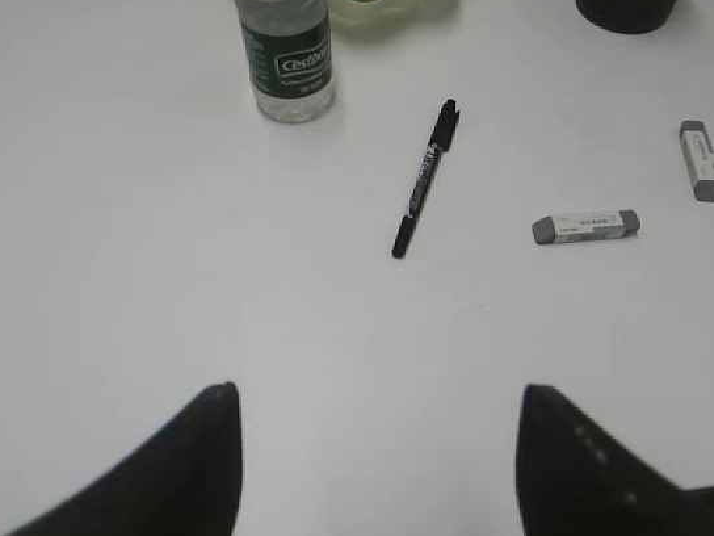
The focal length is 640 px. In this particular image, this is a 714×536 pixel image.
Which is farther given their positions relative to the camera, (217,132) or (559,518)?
(217,132)

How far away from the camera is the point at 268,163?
44.7cm

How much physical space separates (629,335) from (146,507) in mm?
350

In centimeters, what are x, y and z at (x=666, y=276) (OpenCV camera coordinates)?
(19.0, 0.5, 39.9)

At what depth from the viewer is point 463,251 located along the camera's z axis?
40.8cm

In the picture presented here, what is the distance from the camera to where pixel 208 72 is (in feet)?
1.628

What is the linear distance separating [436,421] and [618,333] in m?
0.122

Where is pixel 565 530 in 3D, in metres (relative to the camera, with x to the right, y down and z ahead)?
(0.030, 0.038, 0.095)

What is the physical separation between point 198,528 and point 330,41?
38.8 cm

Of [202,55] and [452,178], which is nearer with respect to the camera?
[452,178]

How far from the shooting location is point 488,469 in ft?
1.101

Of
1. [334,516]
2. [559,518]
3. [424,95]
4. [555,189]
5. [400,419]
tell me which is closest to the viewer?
[559,518]

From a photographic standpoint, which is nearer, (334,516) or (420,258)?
(334,516)

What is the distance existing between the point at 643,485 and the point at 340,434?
273mm

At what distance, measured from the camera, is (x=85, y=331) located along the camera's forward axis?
1.238ft

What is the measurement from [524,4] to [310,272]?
12.48 inches

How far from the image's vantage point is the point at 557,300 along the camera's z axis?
1.277 ft

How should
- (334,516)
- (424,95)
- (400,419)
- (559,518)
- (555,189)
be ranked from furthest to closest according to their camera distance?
1. (424,95)
2. (555,189)
3. (400,419)
4. (334,516)
5. (559,518)

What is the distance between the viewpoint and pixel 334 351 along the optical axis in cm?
37.1

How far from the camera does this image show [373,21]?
53.0 cm

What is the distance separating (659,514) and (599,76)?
47.9cm

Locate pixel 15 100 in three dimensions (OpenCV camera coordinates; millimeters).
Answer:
(-251, -123, 479)

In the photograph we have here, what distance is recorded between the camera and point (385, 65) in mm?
502
